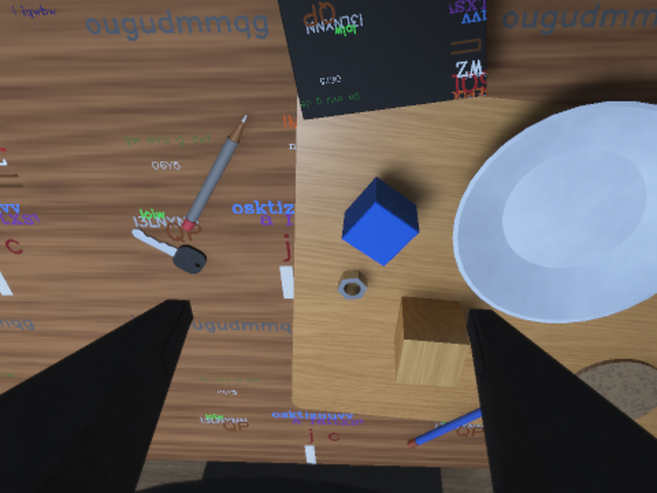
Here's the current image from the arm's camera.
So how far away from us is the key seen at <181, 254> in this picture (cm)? 35.3 cm
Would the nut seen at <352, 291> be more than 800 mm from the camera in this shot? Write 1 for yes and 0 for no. 0
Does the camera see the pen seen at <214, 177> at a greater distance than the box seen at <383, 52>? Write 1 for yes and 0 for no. 1
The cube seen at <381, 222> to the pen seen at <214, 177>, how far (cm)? 11.1 cm
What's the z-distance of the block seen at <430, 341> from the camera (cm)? 32.4 cm
